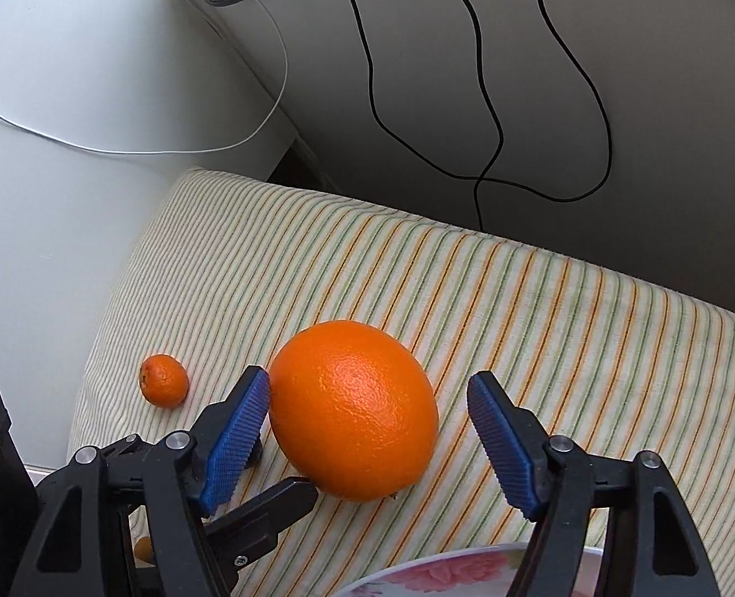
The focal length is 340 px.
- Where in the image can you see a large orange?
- (355, 412)
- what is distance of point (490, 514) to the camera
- 119 mm
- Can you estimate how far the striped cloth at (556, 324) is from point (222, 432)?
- 138 mm
